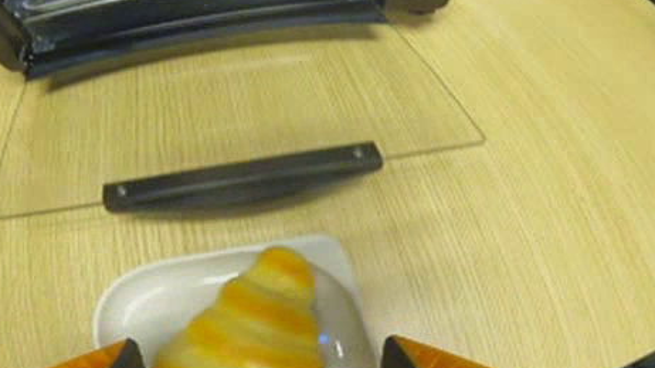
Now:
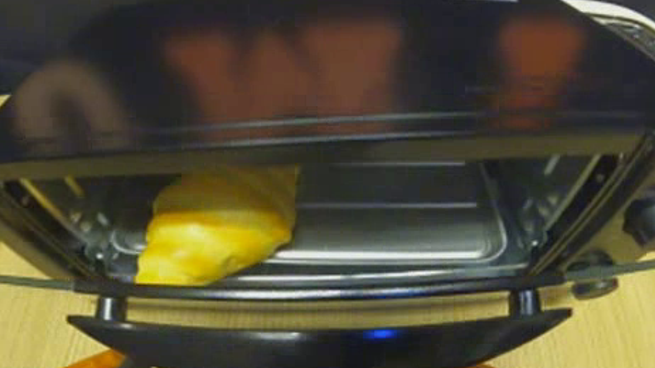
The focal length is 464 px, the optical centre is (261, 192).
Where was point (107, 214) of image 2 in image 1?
out of view
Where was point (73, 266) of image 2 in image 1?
out of view
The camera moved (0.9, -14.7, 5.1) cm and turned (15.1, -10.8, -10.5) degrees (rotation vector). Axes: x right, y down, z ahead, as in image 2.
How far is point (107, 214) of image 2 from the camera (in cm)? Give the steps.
Match in image 1: out of view, so can't triangulate
Estimated depth ≈ 29.5 cm
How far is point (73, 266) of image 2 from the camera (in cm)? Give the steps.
Match in image 1: out of view, so can't triangulate
Estimated depth ≈ 27.4 cm
